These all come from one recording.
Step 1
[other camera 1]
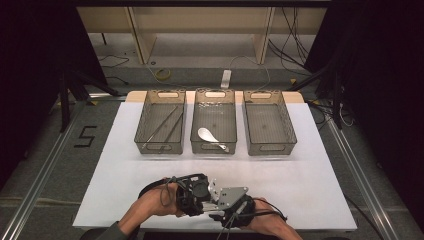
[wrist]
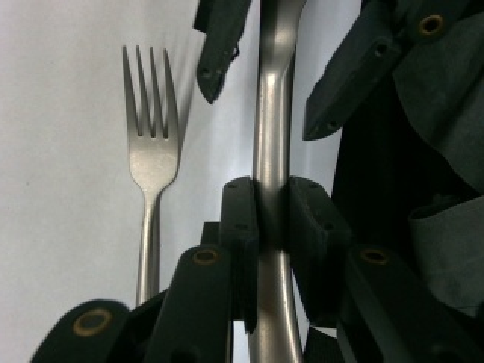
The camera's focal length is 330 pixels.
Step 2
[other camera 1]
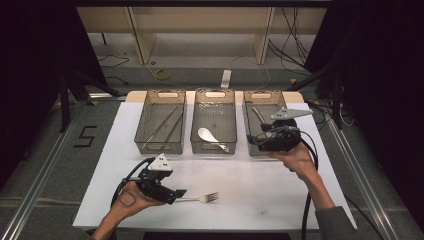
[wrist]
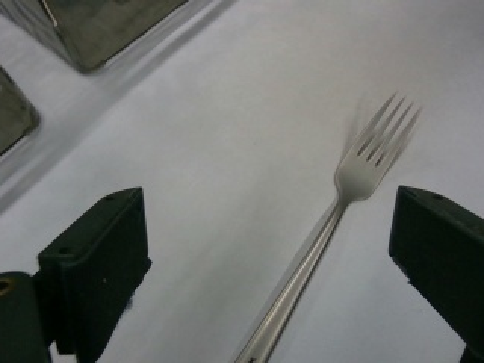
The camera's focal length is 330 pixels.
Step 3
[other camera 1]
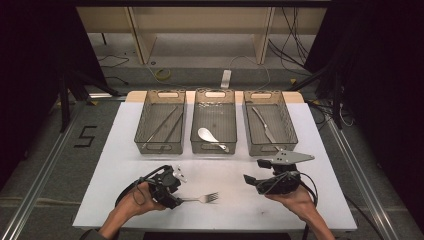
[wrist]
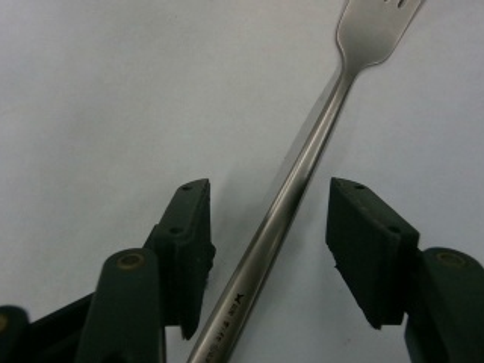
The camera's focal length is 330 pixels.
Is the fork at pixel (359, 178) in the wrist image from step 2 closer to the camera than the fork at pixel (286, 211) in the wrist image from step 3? No.
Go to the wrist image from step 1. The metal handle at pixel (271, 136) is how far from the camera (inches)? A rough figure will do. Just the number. 4
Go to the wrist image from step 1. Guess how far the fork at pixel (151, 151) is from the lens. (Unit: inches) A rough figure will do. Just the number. 6
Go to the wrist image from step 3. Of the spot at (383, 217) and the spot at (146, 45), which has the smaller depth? spot at (383, 217)
